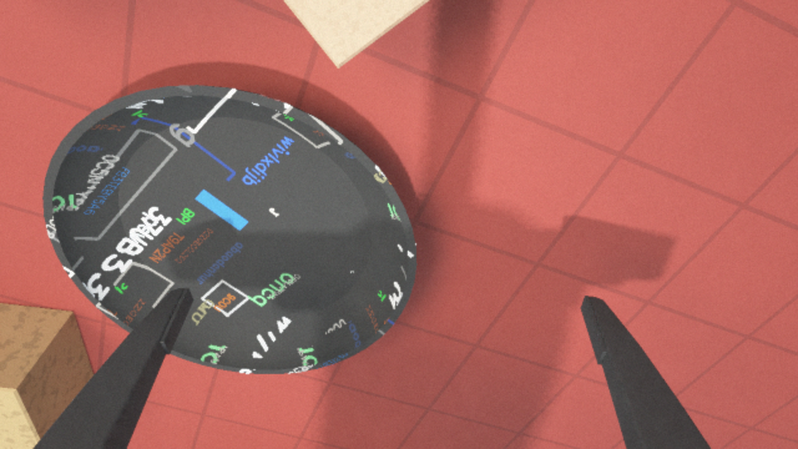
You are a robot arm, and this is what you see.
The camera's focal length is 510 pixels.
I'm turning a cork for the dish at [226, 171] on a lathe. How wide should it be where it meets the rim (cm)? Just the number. 10.7
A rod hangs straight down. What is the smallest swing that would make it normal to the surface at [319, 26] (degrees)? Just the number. 1
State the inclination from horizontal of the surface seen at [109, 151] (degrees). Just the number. 43
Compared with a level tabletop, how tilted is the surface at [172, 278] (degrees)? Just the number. 1
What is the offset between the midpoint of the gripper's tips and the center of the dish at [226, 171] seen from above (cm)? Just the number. 4.8
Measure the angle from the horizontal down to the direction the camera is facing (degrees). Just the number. 54
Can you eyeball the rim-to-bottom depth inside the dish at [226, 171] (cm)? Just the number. 1.4
